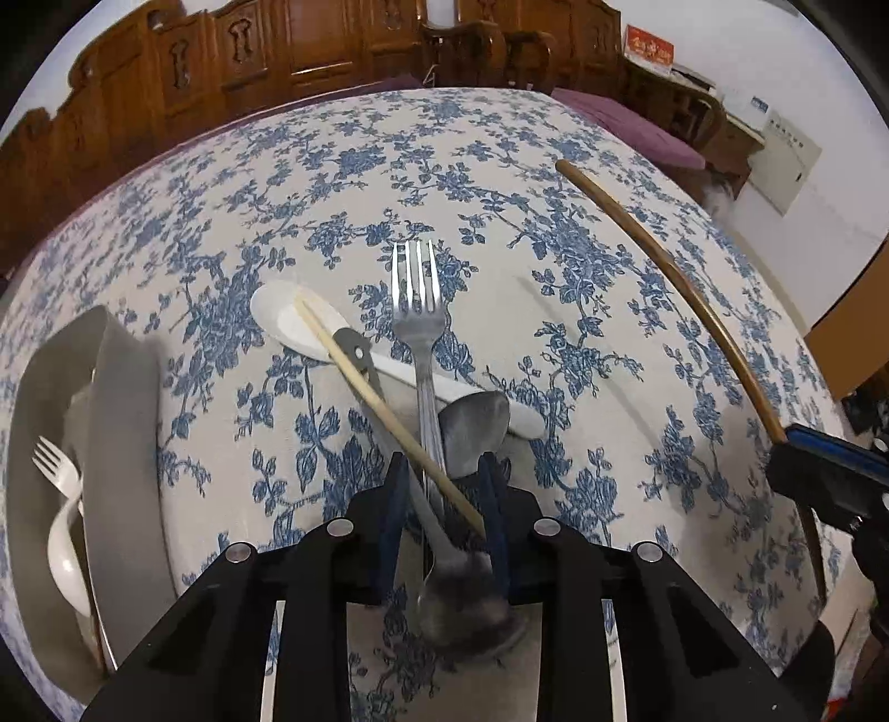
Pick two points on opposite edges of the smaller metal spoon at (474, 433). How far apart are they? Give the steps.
Physical size ≈ 2.7 cm
Edge pixels: (441, 437), (507, 431)
Size in the image = sqrt((507 - 441)^2 + (437 - 431)^2) = 66 px
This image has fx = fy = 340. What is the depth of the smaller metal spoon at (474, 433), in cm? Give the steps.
Distance = focal length * physical size / size in the image = 340 * 2.7 / 66 = 13.9 cm
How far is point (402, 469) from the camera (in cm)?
11.2
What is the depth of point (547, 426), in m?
0.150
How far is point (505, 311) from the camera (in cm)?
18.0
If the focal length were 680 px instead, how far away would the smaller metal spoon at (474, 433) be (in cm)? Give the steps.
Distance = focal length * physical size / size in the image = 680 * 2.7 / 66 = 27.8 cm
